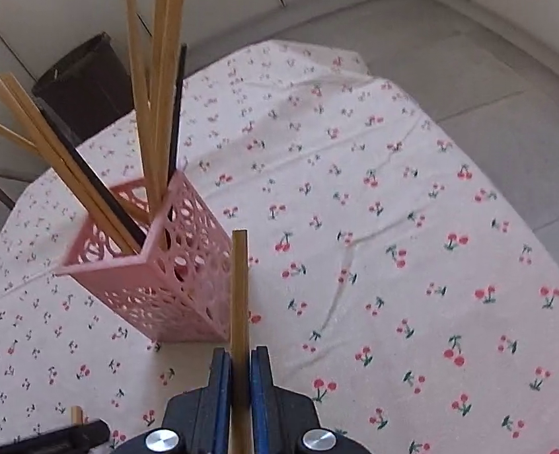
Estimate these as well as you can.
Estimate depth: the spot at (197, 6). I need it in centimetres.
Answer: About 108 centimetres
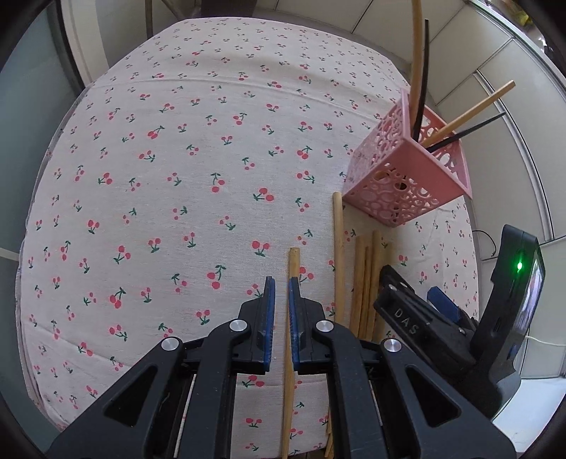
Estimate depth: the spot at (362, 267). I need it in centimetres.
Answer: About 19 centimetres
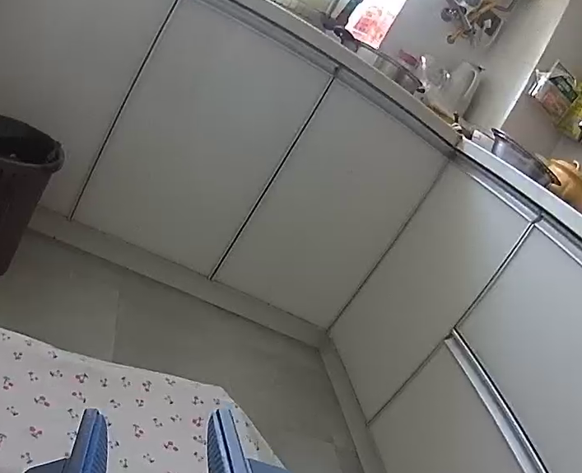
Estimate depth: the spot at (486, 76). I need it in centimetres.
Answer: About 175 centimetres
